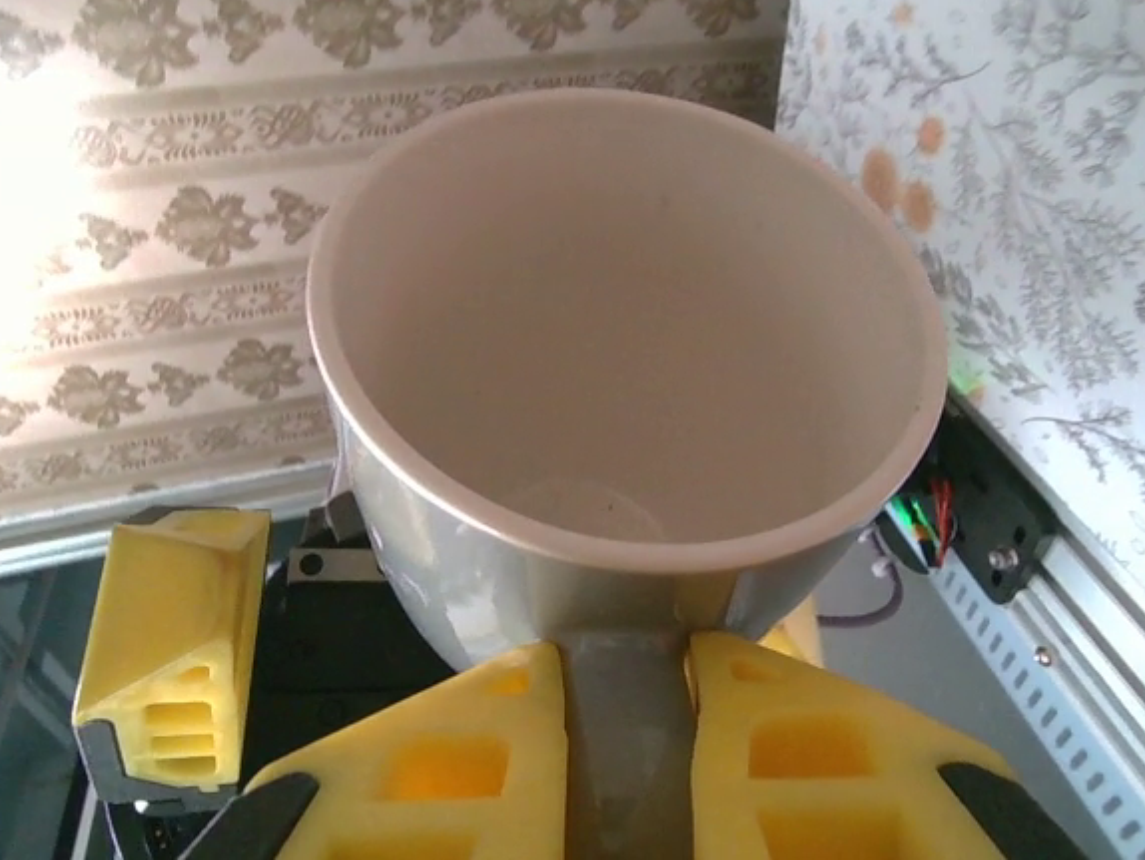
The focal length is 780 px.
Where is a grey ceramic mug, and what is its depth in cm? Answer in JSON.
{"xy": [633, 352], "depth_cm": 14.7}
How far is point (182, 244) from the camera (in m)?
0.595
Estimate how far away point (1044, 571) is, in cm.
38.1
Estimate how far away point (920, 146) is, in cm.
41.5
